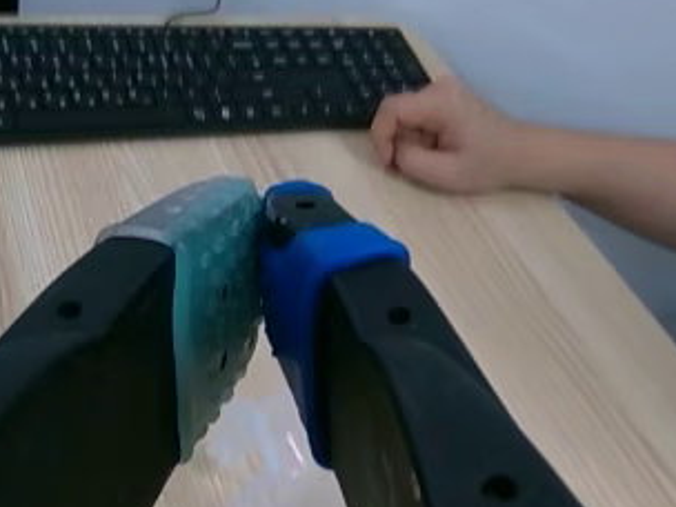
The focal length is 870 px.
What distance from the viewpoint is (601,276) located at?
0.61 metres

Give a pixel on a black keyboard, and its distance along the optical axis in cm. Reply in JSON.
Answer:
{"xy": [132, 76], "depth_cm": 60.3}

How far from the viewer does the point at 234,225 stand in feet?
0.39

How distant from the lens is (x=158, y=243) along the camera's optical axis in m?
0.10

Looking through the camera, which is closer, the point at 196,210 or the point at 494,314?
the point at 196,210

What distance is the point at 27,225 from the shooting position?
0.51 metres

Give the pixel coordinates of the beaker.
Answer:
(265, 499)

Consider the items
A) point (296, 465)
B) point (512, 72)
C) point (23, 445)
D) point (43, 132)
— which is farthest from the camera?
point (512, 72)

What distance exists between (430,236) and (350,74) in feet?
0.54

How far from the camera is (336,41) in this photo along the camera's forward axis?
27.63 inches

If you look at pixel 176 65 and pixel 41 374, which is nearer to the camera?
pixel 41 374

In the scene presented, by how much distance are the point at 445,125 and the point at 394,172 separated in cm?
5.2

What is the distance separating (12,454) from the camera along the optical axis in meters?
0.07

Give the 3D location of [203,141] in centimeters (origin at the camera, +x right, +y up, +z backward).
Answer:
(-9.3, 7.8, -60.0)

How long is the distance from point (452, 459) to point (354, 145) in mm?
581

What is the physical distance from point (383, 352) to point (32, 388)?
0.105 feet

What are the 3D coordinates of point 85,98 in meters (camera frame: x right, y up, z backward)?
(-0.168, 0.103, -0.575)

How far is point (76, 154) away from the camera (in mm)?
557

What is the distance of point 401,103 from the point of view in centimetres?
60.7
